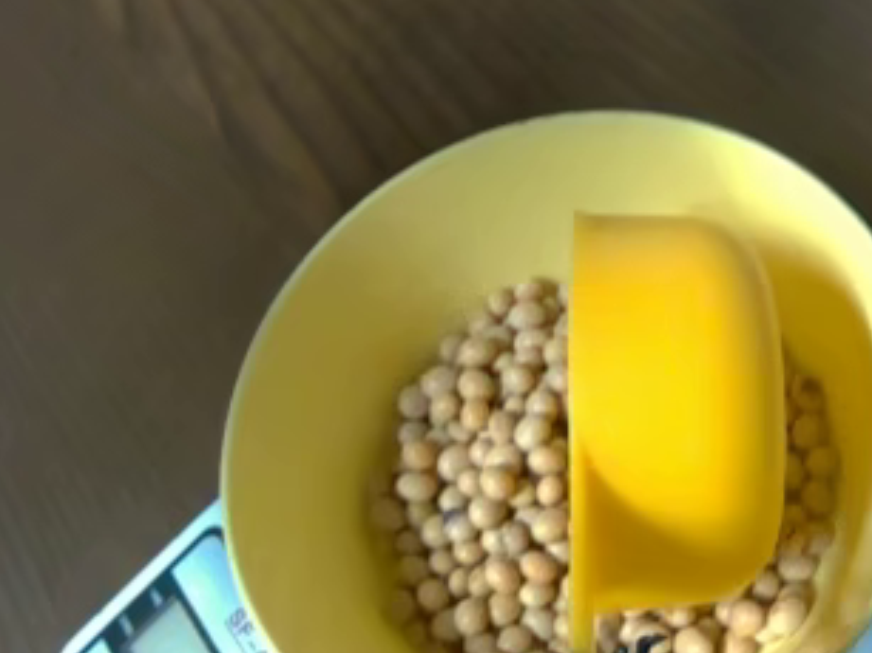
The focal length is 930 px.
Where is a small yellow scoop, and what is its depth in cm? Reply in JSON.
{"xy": [677, 447], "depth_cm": 11.8}
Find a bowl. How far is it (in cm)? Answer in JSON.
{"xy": [455, 231], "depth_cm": 18.9}
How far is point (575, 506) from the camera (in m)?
0.11
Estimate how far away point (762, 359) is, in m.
0.12
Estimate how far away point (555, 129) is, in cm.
17.2
